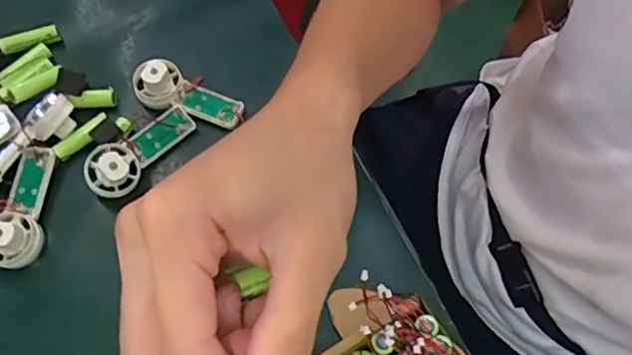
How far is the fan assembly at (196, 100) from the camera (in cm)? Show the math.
Opposite edges: (131, 78), (244, 108)
Real size: about 9.6 cm
Size in pixels = sqrt((244 - 131)^2 + (108 - 78)^2) = 117 px
Focal length: about 590 px
Depth = focal length * real size / size in pixels = 590 * 9.6 / 117 = 48.4 cm
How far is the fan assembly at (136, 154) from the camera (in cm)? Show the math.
Opposite edges: (92, 191), (180, 106)
Real size: about 9.5 cm
Size in pixels = sqrt((180 - 92)^2 + (191 - 106)^2) = 122 px
Depth = focal length * real size / size in pixels = 590 * 9.5 / 122 = 45.9 cm
